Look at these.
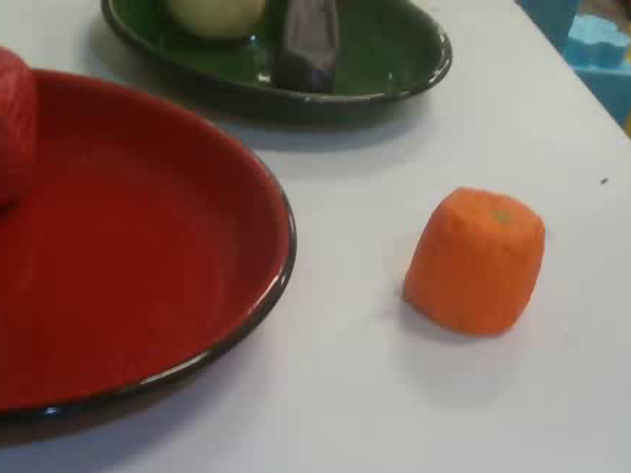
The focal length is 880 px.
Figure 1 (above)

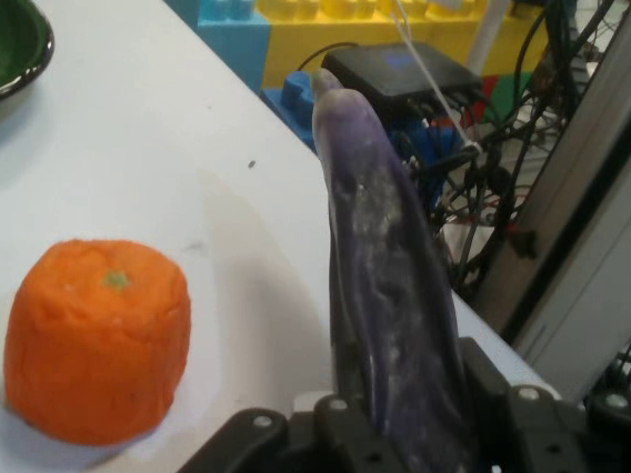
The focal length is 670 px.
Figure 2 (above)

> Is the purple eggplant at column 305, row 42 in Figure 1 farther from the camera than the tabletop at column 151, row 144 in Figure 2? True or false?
True
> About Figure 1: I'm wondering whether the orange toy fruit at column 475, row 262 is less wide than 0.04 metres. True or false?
False
